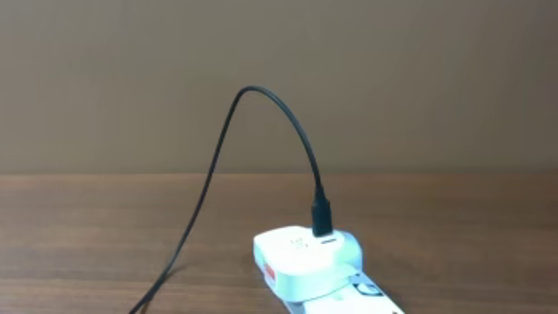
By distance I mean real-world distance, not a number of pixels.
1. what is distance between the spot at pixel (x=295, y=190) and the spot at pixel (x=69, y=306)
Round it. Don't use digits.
Twenty-eight centimetres.
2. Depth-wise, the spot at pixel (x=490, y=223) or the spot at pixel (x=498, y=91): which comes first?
The spot at pixel (x=490, y=223).
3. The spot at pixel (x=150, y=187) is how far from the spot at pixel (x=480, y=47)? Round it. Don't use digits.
Forty centimetres.
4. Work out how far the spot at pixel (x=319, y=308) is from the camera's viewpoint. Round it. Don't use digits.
Thirty-six centimetres.
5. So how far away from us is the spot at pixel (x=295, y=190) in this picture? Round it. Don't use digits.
Fifty-nine centimetres.
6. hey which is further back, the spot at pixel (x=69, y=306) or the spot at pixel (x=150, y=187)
The spot at pixel (x=150, y=187).
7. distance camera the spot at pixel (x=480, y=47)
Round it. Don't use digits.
Fifty-eight centimetres.
